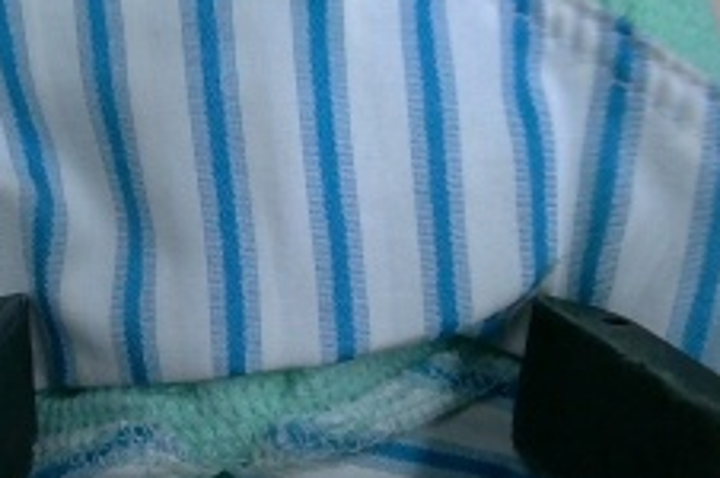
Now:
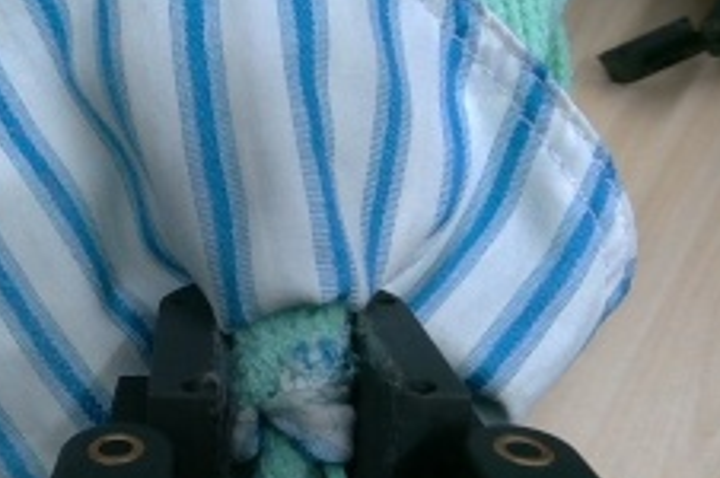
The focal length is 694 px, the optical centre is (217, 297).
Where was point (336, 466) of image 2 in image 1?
moved
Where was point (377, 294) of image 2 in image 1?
moved
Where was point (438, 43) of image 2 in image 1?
moved
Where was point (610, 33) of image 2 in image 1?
out of view
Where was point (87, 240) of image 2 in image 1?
moved
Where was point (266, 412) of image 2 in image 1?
moved
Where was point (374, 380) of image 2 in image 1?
on the gripper
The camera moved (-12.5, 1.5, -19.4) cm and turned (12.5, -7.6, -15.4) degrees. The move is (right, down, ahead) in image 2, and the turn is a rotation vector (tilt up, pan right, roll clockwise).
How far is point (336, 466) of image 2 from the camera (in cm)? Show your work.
Same point in image 1: it moved, so can't triangulate
Estimated depth ≈ 9.2 cm
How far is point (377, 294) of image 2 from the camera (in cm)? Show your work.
Same point in image 1: it moved, so can't triangulate
Estimated depth ≈ 9.7 cm
